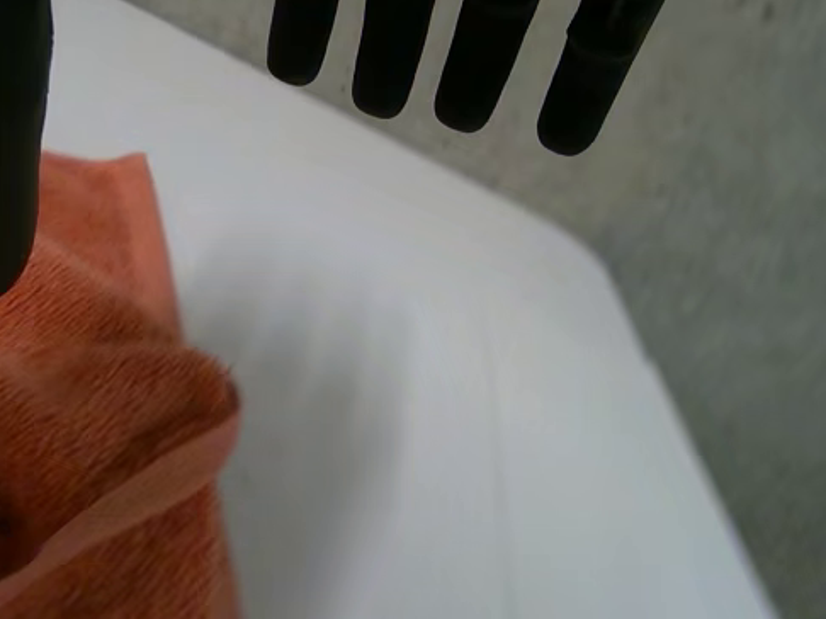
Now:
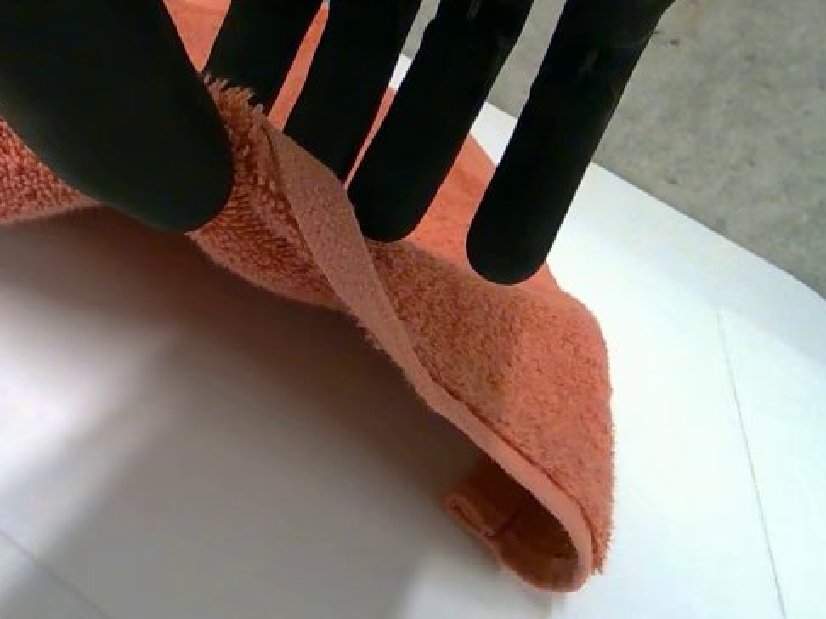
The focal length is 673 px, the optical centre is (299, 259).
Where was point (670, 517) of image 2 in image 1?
[412, 552]
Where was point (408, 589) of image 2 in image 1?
out of view
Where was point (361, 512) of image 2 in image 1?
out of view
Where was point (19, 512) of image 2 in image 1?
out of view
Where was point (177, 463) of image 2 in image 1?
out of view
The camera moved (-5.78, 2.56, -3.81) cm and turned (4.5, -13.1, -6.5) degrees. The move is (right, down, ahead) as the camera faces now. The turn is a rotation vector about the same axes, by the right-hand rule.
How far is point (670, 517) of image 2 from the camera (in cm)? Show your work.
In image 1: (412, 552)
Lens distortion: small
With the camera's turn undone = (412, 552) rotated by (-4.5, 13.1, 6.5) degrees = (546, 660)
Parallax in y = 660 − 517 = 143 px
Pixels from centre = 660 − 259 = 401 px
Depth = (focal length × move down − pixels from centre × move ahead) / parallax = (673 × 2.56 − 401 × (-3.81)) / 143 = (1722.88 − (-1527.81)) / 143 = 3250.69 / 143 = 22.7 cm
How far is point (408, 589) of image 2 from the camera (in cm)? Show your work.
In image 1: out of view, so can't triangulate
Estimated depth ≈ 16.4 cm
